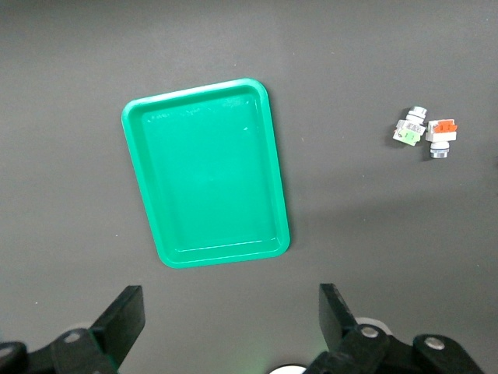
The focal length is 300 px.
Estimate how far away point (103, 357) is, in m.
0.087
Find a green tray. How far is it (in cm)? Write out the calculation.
Location: (203, 149)
Endpoints: (191, 88), (225, 262)
Size in the image = sqrt((225 - 191)**2 + (262 - 88)**2) = 177 px
True size ~ 33.2 cm
Distance from the camera = focal length * true size / size in the image = 300 * 33.2 / 177 = 56.3 cm
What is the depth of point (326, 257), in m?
0.607
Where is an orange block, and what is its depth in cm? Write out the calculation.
Location: (445, 125)
Endpoints: (435, 126), (455, 125)
Size in the image = sqrt((455 - 435)**2 + (126 - 125)**2) = 20 px
True size ~ 3.3 cm
Distance from the camera = focal length * true size / size in the image = 300 * 3.3 / 20 = 49.5 cm
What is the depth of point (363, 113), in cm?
52.9
